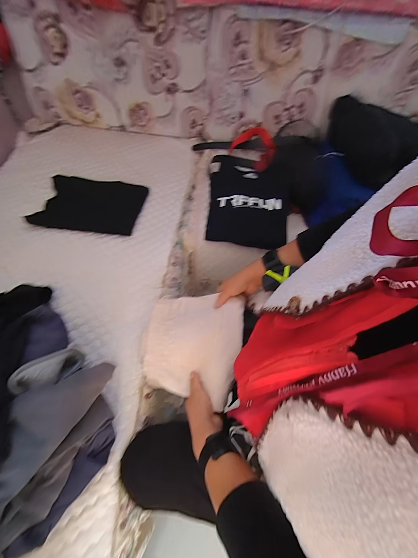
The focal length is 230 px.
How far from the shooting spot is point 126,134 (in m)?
1.010

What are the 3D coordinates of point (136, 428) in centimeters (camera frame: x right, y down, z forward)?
(-15.2, 31.4, 47.5)

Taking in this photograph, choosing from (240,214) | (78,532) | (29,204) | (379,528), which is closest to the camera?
(379,528)

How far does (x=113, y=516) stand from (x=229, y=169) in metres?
1.003

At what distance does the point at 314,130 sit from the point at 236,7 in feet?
1.605

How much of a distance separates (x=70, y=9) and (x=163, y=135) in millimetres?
463

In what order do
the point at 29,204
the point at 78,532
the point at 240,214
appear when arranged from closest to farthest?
1. the point at 78,532
2. the point at 240,214
3. the point at 29,204

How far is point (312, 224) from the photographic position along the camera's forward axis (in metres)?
0.800

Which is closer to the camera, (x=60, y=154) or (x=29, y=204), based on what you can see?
(x=29, y=204)

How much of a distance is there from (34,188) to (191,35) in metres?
0.795

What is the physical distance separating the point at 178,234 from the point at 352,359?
620mm

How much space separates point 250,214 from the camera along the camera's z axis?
68.7cm

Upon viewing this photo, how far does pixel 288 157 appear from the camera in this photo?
860 millimetres

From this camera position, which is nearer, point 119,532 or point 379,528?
point 379,528

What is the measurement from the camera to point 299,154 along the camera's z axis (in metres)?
0.844

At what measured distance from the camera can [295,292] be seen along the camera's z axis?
27.3 cm

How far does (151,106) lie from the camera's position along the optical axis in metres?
0.952

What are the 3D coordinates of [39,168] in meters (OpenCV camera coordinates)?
(-0.636, -0.413, 0.864)

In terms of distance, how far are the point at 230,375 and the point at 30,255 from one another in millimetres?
670

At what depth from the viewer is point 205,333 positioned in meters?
0.469

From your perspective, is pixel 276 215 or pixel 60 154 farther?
pixel 60 154

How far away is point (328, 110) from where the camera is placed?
84.8cm

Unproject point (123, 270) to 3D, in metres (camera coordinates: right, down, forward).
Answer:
(-0.246, -0.024, 0.657)
